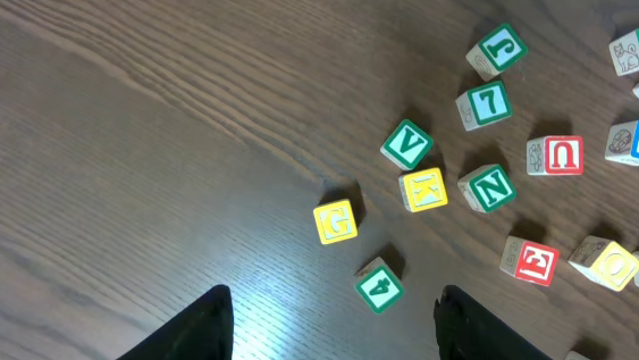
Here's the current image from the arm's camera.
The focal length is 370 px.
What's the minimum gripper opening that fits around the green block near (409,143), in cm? approximately 3.0cm
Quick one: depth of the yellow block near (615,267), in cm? approximately 28.6cm
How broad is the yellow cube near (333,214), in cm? approximately 3.0cm
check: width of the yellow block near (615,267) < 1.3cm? nope
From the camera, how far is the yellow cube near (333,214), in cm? approximately 29.5cm
